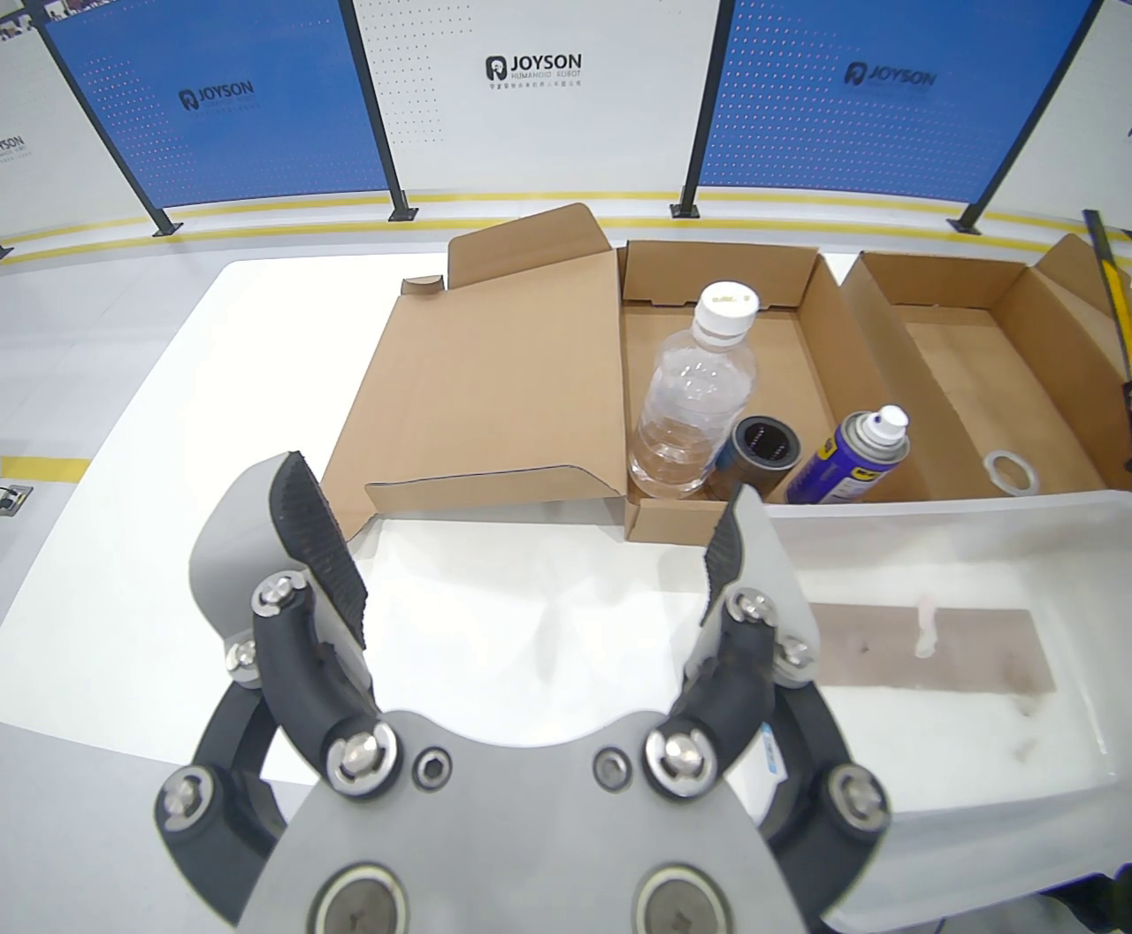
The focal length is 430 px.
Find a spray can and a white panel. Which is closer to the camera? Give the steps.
Spray can: pixel (846, 460), depth ~ 28.4 cm
White panel: pixel (534, 77), depth ~ 171.7 cm
Comparison: 28.4 < 171.7
Closer to the camera: spray can
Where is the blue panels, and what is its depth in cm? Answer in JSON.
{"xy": [218, 97], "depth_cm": 181.1}
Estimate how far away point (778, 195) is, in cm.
204.8
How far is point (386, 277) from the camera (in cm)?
55.4
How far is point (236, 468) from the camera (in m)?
0.405
